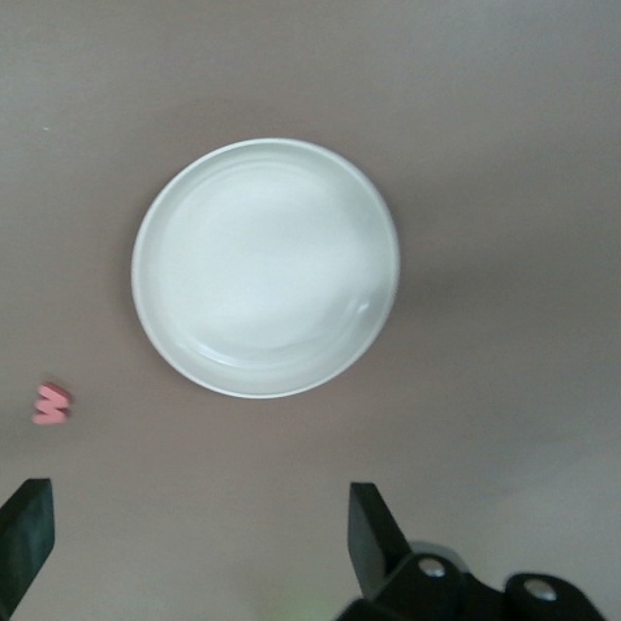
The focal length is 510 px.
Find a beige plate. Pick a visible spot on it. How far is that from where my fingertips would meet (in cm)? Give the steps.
Where the fingertips would meet: at (205, 494), depth: about 16.4 cm
Beige plate: at (264, 268), depth: about 39.4 cm
Forward = object depth - fingertip depth = 39.4 - 16.4 = 23.0 cm
Right of the fingertips: about 3.1 cm
Down from the fingertips: about -9.2 cm
Straight-line distance = sqrt(forward^2 + right^2 + down^2) = sqrt(23.0^2 + 3.1^2 + (-9.2)^2) = 25.0 cm
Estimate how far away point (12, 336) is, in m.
0.398
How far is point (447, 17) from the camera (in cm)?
35.2
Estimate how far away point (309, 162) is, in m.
0.359
